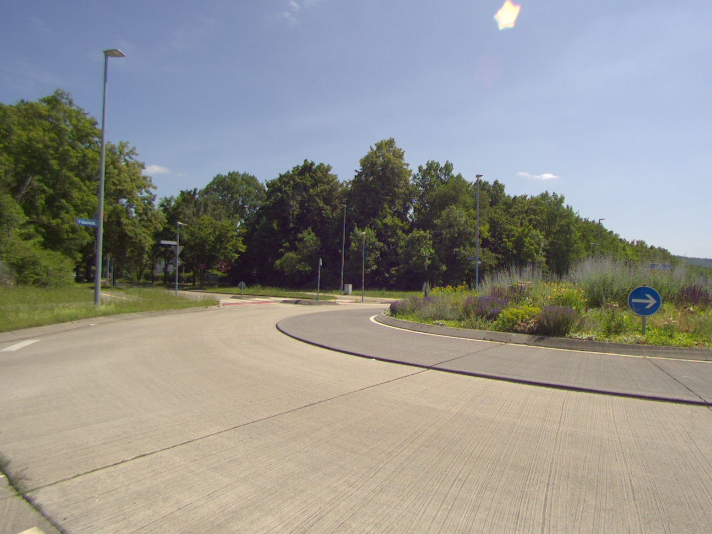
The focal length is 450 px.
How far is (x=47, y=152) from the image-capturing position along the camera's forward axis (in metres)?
34.4

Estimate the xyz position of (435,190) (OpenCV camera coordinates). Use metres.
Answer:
(9.55, -8.72, 53.40)

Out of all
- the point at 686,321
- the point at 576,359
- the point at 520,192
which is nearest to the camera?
the point at 576,359

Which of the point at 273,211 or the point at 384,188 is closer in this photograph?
the point at 384,188

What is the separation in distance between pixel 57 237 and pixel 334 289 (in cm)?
2384

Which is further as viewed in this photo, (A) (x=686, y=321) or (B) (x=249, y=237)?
(B) (x=249, y=237)

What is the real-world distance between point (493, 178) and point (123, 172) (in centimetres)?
4914

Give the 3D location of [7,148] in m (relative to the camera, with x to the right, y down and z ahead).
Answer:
(-23.73, -7.75, 31.96)

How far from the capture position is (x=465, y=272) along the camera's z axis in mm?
55149

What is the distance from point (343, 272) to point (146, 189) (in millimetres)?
23566

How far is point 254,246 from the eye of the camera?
58777 millimetres

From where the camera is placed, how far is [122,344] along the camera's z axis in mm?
8781

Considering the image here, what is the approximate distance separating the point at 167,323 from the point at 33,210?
27235mm

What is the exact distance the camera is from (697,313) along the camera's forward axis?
10679mm

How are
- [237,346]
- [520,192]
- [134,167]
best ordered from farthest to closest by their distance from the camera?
1. [520,192]
2. [134,167]
3. [237,346]

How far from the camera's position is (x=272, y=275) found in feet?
197

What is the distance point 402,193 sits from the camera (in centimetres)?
5488

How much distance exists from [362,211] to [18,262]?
36295 mm

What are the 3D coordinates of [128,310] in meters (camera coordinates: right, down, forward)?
(-7.67, 1.41, 15.59)

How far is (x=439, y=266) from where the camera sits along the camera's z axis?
4950 cm

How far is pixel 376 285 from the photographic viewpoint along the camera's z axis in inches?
2071

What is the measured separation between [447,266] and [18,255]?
129ft

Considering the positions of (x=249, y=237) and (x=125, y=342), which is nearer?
(x=125, y=342)
